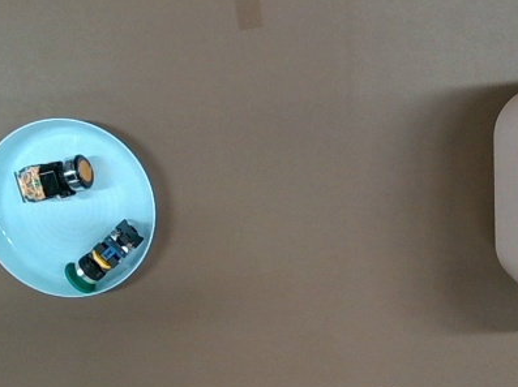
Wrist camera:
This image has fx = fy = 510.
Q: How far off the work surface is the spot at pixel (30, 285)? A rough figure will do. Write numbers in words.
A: two centimetres
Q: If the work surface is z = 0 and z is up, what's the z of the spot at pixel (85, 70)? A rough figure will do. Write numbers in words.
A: zero centimetres
